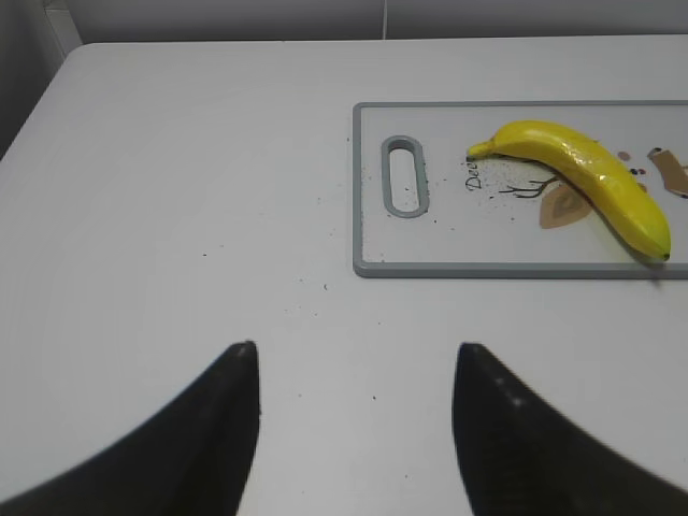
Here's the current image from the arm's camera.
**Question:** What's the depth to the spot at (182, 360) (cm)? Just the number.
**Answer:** 37.5

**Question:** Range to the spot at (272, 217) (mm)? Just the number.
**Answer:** 463

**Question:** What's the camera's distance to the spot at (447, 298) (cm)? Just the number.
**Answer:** 40.7

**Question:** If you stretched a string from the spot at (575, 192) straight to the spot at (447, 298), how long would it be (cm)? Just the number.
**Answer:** 16.4

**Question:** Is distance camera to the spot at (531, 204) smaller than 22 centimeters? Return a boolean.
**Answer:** False

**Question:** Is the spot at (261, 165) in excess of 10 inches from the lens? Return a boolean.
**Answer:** True

